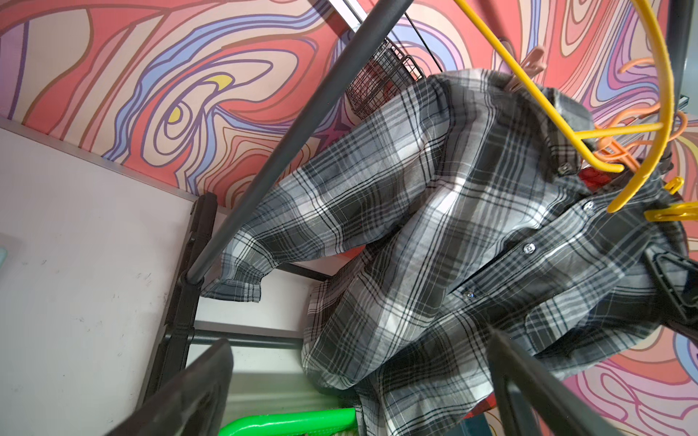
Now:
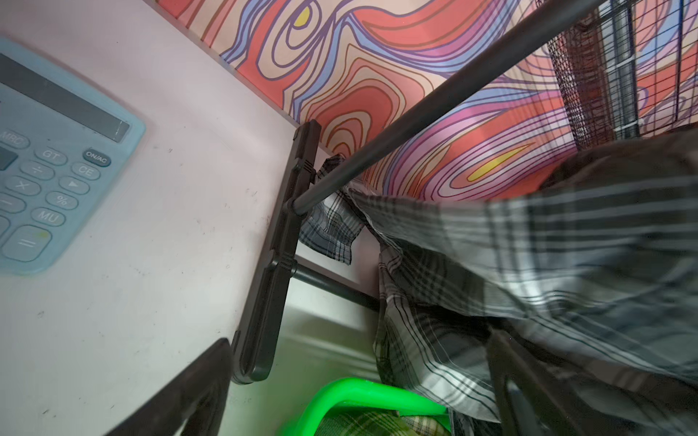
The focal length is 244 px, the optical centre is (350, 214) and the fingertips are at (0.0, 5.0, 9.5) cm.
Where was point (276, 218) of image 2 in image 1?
[171, 293]
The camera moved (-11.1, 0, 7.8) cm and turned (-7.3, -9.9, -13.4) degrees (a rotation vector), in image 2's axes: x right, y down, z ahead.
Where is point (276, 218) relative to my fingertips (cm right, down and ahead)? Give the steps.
In image 1: (171, 293)
Lens distortion: small
Without the rotation = (171, 293) rotated by (7.3, 9.9, 13.4) degrees = (224, 221)
Shift in x = 224 - 276 = -52 px
Pixels from centre = 224 - 350 = -126 px
Depth = (focal length · move right - pixels from centre · move ahead) / shift = (244 · (-11.1) - (-126) · 7.8) / (-52) = (-2708.4 - (-982.8)) / (-52) = -1725.6 / (-52) = 33.2 cm
Right of the camera = (x - centre x) · depth / focal length = (276 - 350) · 33.2 / 244 = -10.1 cm
Down from the camera = (y - centre y) · depth / focal length = (218 - 214) · 33.2 / 244 = 0.5 cm
Offset = (right, down, depth) - fingertips = (-10.1, 0.5, 33.2) - (0.0, 5.0, 9.5) = (-10.1, -4.5, 23.7) cm
Is that point where the fingertips would close? no
